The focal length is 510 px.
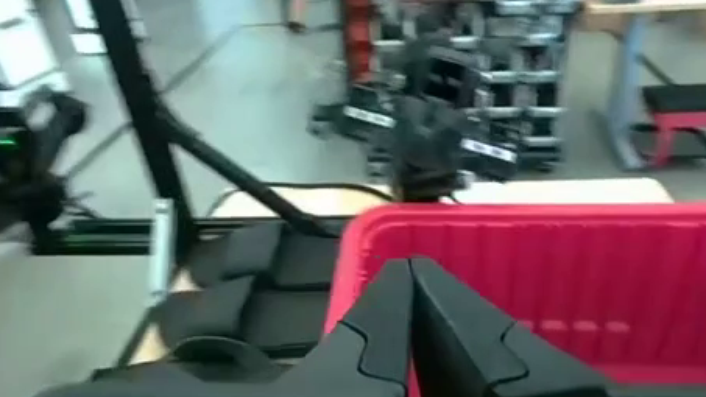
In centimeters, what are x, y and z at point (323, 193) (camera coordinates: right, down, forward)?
(-5.1, -0.8, 86.5)

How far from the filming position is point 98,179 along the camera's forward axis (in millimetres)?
2791

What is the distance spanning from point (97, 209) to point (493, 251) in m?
2.51

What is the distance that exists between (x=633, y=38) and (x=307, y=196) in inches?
82.94

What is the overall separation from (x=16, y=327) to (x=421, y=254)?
199.1cm

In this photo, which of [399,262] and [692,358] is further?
[692,358]

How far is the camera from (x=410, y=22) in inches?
84.97

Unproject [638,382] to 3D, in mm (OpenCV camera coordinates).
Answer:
(295, 191, 516)

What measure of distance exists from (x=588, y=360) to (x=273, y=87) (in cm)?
323.3

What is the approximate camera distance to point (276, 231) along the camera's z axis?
70.8 centimetres

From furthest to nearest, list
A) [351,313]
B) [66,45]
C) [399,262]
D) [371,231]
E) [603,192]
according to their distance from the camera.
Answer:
[66,45]
[603,192]
[371,231]
[399,262]
[351,313]

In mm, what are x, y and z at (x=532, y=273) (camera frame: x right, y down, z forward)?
(173, 72, 483)

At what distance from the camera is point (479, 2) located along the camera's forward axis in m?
2.05

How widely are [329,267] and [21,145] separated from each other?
482 millimetres

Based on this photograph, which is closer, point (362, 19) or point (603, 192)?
point (603, 192)

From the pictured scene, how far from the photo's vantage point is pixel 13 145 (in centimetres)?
71.5

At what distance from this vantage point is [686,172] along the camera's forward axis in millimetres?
2274

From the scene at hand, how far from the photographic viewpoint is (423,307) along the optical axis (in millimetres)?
84

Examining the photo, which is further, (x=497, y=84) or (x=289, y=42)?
(x=289, y=42)

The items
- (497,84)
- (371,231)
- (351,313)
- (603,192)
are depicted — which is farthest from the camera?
(497,84)

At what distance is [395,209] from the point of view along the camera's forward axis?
0.48 meters

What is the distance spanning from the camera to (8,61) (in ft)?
11.83

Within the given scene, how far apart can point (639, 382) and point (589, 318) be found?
0.297 feet
